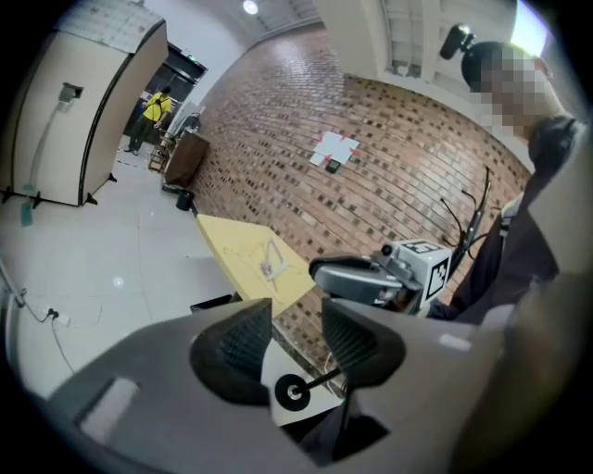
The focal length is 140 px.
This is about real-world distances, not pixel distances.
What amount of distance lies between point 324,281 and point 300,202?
36.51 inches

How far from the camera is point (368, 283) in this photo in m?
0.138

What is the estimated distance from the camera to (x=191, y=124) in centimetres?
205.6

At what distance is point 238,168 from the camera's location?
1.424 meters

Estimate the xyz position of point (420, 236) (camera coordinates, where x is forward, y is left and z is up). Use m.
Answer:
(0.655, -0.700, -0.017)

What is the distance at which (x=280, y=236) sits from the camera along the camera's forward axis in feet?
3.549

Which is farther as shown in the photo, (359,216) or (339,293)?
(359,216)

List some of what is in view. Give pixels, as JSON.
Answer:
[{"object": "hanger", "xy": [268, 263]}]

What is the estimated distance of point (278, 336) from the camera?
1.029 metres

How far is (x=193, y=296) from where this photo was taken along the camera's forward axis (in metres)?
0.894

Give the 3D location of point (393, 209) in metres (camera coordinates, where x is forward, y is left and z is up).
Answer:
(0.738, -0.568, 0.144)

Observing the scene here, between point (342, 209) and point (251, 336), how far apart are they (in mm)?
895

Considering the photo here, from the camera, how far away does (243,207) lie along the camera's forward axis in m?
1.314

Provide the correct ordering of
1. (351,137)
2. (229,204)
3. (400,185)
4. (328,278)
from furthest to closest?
1. (229,204)
2. (351,137)
3. (400,185)
4. (328,278)

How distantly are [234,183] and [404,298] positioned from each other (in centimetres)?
165.7

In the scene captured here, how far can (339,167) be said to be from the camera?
906 mm

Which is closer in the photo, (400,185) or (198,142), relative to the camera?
(400,185)

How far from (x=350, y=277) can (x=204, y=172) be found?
8.192 ft
